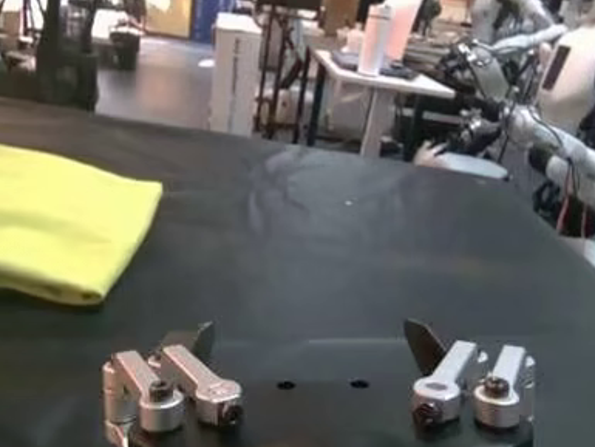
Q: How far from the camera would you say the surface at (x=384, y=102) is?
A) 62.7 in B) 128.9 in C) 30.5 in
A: A)
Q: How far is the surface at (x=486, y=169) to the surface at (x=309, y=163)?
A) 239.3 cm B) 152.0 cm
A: A)
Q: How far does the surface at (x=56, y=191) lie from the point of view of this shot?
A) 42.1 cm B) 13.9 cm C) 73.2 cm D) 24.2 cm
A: A)
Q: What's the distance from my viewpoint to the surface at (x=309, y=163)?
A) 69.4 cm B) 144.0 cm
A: A)
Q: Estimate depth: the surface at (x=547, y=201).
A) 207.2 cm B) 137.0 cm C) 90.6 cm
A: A)
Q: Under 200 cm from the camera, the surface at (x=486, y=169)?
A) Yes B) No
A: B)
